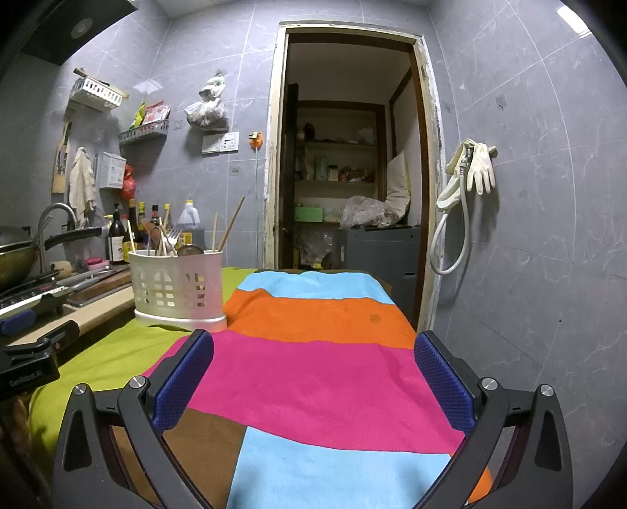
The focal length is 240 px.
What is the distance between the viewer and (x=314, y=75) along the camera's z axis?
1.779m

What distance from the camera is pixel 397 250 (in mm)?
1322

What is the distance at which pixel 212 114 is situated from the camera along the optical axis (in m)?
0.783

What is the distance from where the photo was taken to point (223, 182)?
0.916 m

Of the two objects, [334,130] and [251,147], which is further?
[334,130]

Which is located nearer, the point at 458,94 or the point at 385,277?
the point at 458,94

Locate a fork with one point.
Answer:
(175,234)

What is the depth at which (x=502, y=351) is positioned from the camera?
1.883ft

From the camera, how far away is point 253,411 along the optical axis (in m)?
0.182

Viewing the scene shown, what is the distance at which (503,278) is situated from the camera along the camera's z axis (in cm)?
62.0

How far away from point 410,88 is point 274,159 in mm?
1286

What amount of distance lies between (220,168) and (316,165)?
138.5cm

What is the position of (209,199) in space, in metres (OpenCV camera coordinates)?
(-0.425, -0.261, 0.927)

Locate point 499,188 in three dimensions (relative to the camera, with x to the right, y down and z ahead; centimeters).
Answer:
(65.8, -25.7, 62.3)

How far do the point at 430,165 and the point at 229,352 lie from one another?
1.046 metres

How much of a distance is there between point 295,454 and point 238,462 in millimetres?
44

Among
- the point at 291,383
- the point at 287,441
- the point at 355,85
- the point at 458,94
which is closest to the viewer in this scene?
the point at 287,441

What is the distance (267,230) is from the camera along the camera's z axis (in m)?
0.954
